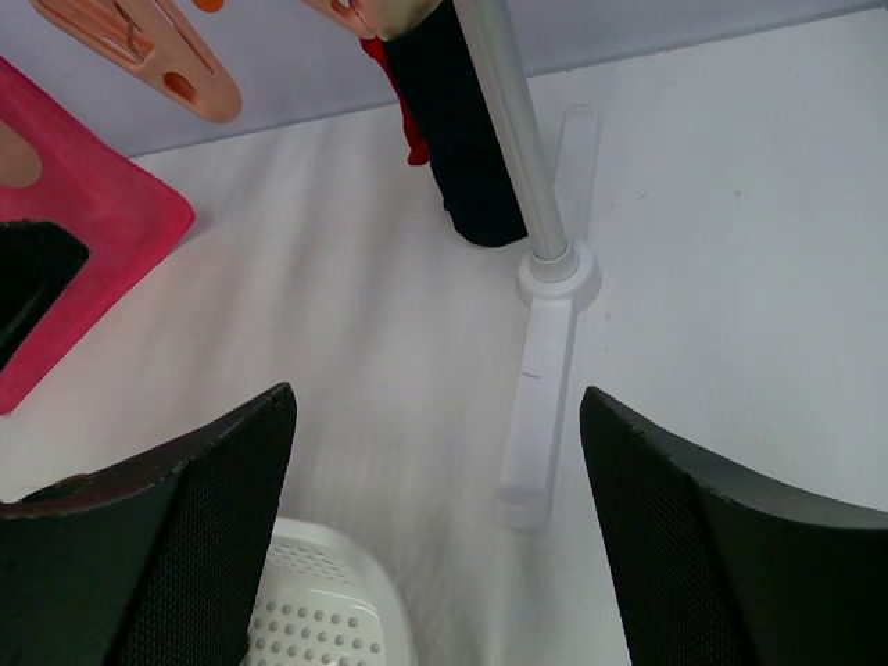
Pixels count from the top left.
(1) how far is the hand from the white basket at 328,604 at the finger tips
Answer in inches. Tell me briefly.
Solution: 9.7 inches, roughly.
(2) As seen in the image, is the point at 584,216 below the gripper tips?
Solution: No.
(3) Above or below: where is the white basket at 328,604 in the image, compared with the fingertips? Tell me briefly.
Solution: The white basket at 328,604 appears below the fingertips in the image.
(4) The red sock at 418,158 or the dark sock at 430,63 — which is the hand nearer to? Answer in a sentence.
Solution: The dark sock is closer.
